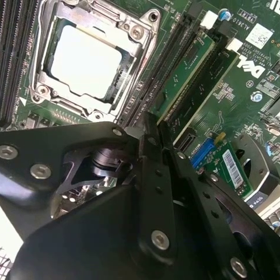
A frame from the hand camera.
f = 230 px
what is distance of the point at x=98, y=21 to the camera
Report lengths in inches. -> Estimated at 5.8 inches.
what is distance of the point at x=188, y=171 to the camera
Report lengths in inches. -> Estimated at 4.5 inches.
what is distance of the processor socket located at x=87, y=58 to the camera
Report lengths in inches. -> Estimated at 6.2 inches.
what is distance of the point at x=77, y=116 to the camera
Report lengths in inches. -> Estimated at 7.5 inches.
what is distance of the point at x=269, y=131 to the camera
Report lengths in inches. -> Estimated at 7.3 inches.
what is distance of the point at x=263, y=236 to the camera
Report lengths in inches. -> Estimated at 3.6 inches.
